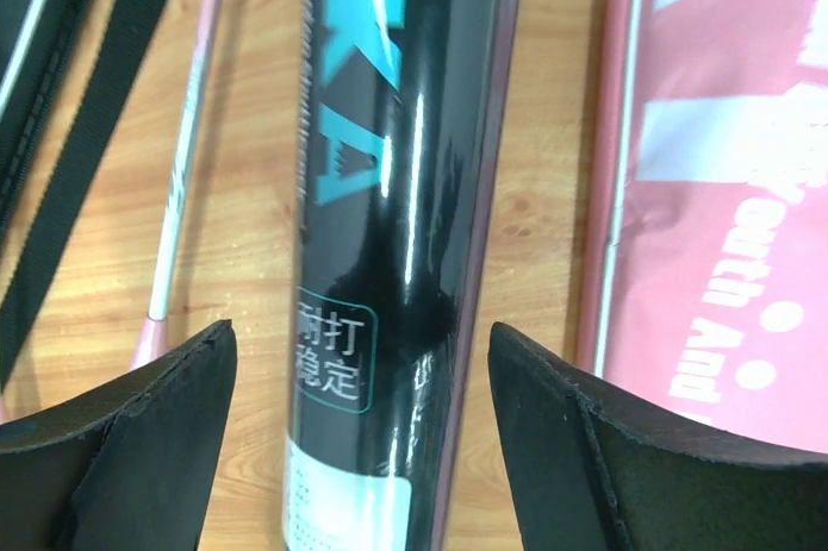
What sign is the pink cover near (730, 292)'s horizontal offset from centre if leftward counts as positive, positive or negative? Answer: Negative
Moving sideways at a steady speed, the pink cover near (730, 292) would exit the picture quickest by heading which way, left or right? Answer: Right
